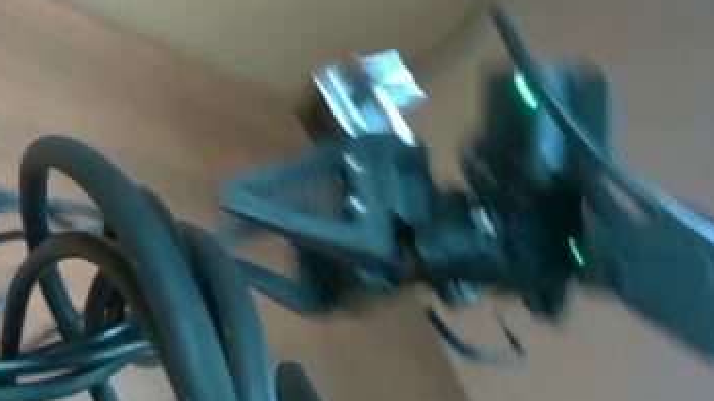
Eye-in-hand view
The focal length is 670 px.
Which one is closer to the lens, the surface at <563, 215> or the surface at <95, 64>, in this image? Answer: the surface at <563, 215>
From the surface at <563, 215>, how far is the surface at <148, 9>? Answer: 54.8 centimeters
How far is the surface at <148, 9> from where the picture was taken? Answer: 72.8 centimeters
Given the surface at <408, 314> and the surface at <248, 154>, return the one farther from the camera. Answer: the surface at <408, 314>
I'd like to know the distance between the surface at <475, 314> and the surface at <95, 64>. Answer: 63.0 centimeters
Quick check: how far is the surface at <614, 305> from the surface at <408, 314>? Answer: 26.3 centimeters
